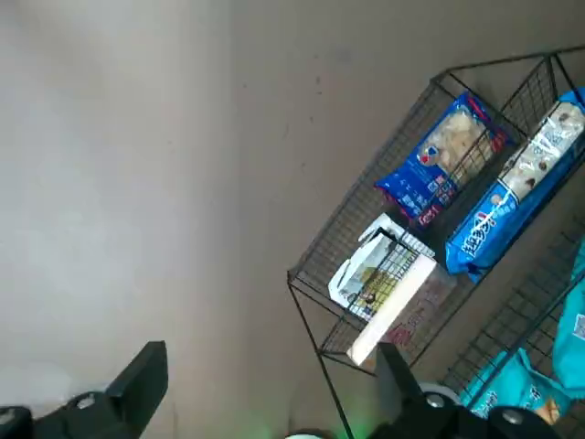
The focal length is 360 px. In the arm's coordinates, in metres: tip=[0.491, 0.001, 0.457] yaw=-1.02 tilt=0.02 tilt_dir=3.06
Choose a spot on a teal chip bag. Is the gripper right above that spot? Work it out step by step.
Teal chip bag: at (569, 342)
Spot straight below the gripper: (292, 218)
Error right in the image: about 0.193 m
Error up in the image: about -0.039 m
Image right, in the arm's axes = (cos(yaw), sin(yaw)) = (cos(-1.02), sin(-1.02)) = (0.523, -0.852)
Image up, in the arm's axes = (-sin(yaw), cos(yaw)) = (0.852, 0.523)
Move = error right * image right + error up * image up = 0.193 * (0.523, -0.852) + (-0.039) * (0.852, 0.523) = (0.068, -0.185) m
Target = tip + move = (0.491, 0.001) + (0.068, -0.185) = (0.559, -0.184) m
Length of the move = sqrt(0.068^2 + (-0.185)^2) = 0.197 m
Lined up (within 0.02 m)? 0.197 >= 0.02, so no
